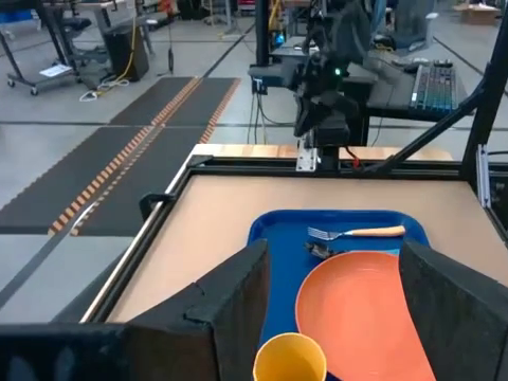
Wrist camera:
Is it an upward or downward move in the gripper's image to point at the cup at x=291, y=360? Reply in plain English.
In the wrist camera frame, the gripper points at the cup at x=291, y=360 by going down.
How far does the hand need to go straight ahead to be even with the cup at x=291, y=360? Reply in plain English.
Along where the gripper points, the separation between its tips and the cup at x=291, y=360 is 264 mm.
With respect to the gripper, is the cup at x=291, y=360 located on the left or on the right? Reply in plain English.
Horizontally, the cup at x=291, y=360 is offset from the gripper to the left.
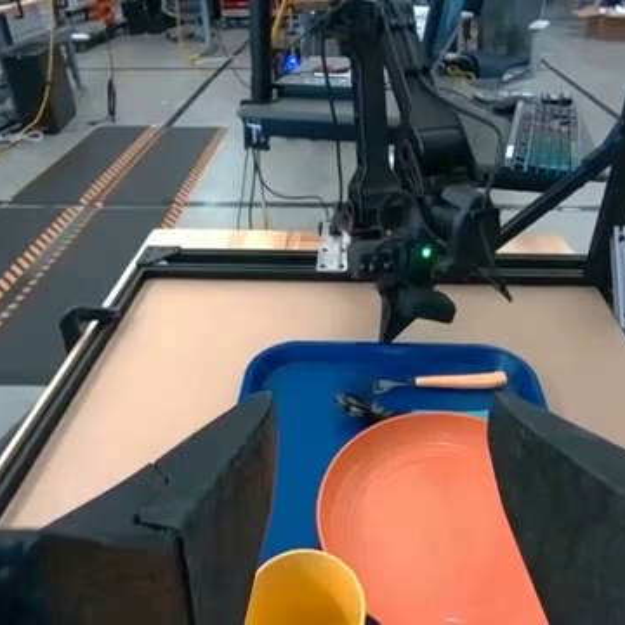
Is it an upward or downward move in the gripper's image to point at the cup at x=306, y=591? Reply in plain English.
In the wrist camera frame, the gripper points at the cup at x=306, y=591 by going down.
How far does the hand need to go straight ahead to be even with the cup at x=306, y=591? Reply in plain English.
Along where the gripper points, the separation between its tips and the cup at x=306, y=591 is 239 mm.
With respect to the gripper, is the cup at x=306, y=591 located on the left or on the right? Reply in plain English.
Horizontally, the cup at x=306, y=591 is offset from the gripper to the left.
